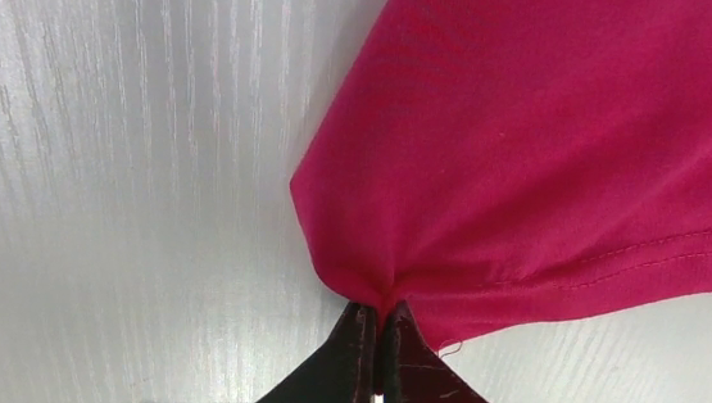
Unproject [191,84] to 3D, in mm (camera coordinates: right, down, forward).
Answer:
(-33, -24, 116)

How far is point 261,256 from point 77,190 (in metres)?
0.043

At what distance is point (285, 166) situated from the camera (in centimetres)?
12.9

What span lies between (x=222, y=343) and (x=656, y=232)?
4.95 inches

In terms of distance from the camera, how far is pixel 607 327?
0.577ft

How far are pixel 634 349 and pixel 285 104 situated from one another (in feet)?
0.480

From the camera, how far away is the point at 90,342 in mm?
142

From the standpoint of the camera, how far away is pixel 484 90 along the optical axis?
0.125m

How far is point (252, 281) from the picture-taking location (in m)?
0.142

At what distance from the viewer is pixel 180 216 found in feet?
0.426

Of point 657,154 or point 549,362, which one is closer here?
point 657,154

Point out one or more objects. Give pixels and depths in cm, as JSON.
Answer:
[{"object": "cloth", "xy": [620, 126], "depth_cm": 13.6}]

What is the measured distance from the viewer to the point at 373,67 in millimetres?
119

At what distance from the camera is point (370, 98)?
0.122m

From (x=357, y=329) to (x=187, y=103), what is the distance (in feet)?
0.194

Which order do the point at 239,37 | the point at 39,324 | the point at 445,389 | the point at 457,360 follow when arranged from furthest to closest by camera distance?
the point at 457,360 > the point at 39,324 > the point at 239,37 > the point at 445,389

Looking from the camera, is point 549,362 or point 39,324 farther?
point 549,362

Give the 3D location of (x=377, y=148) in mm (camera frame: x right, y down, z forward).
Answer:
(5, -12, 126)
